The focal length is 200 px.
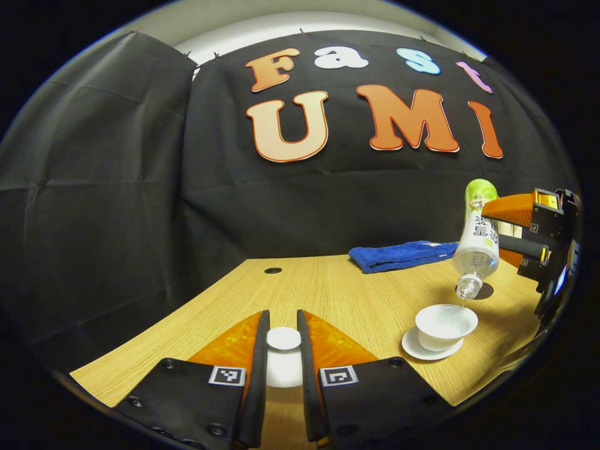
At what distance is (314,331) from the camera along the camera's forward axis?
0.372 ft

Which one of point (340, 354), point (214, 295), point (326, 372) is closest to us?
point (326, 372)

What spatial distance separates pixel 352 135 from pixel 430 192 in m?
0.374

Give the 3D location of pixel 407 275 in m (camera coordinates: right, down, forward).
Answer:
(0.300, 0.156, 0.479)

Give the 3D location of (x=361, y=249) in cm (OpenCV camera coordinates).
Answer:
(21.0, 9.2, 65.3)

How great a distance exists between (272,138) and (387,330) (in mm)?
765

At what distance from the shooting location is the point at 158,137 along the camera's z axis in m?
0.579

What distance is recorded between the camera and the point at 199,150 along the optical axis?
736mm

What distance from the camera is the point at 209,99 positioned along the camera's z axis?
0.712 meters

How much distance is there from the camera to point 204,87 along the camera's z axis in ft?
2.306

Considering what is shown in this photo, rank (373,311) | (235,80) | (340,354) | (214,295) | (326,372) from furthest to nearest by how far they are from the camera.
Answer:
(235,80)
(214,295)
(373,311)
(340,354)
(326,372)

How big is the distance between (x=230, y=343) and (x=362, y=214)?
67.3 centimetres

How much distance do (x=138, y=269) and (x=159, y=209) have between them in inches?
10.35

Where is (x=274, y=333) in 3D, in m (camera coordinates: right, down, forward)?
(-0.015, 0.078, 0.109)

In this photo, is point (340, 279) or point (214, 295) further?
point (340, 279)

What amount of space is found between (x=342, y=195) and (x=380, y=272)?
325 mm

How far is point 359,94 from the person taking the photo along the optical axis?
589 mm

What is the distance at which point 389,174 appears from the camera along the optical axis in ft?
2.121

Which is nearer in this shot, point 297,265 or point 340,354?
point 340,354

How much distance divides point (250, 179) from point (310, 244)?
0.364 m

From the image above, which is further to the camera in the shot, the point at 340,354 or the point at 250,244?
the point at 250,244

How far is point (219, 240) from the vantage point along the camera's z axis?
0.789 m

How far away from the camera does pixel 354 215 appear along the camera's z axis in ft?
2.311
